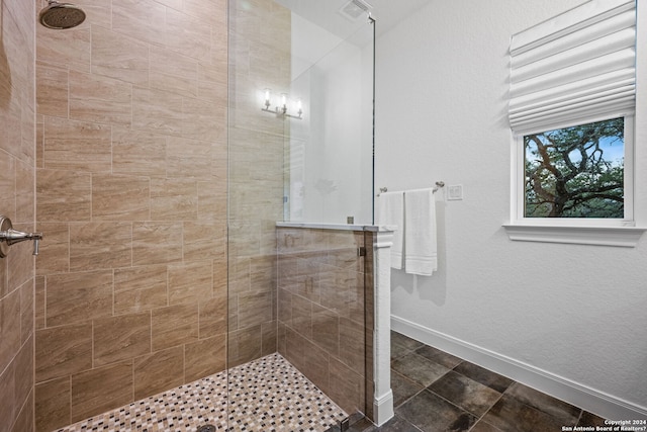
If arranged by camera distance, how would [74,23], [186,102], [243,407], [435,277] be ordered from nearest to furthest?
[74,23]
[243,407]
[186,102]
[435,277]

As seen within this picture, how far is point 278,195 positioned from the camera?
5.06 feet

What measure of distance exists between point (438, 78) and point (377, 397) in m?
2.22

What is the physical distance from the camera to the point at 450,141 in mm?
2023

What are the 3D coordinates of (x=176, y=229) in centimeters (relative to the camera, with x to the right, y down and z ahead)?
(-88, 8, 160)

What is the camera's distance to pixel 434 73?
2133 mm

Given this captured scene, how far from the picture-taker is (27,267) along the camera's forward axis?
117 centimetres

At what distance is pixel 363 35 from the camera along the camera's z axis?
156cm

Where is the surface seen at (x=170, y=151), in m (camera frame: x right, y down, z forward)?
(-0.90, -0.38, 1.57)

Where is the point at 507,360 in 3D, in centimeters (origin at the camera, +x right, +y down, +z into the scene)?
(117, 92, 170)

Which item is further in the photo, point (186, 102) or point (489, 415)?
point (186, 102)

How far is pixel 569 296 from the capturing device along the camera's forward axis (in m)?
1.48

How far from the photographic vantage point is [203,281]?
1.69 metres

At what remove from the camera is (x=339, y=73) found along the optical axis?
1611 mm

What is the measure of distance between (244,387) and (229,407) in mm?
99

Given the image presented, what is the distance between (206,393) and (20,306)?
3.28 feet

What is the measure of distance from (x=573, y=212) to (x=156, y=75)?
2.54 meters

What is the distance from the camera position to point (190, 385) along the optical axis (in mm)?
1627

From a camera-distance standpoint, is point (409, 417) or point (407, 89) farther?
point (407, 89)

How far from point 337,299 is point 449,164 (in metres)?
1.36

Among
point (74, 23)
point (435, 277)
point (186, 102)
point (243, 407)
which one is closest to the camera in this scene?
point (74, 23)

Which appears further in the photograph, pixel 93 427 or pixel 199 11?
pixel 199 11

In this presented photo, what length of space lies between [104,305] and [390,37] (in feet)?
9.65
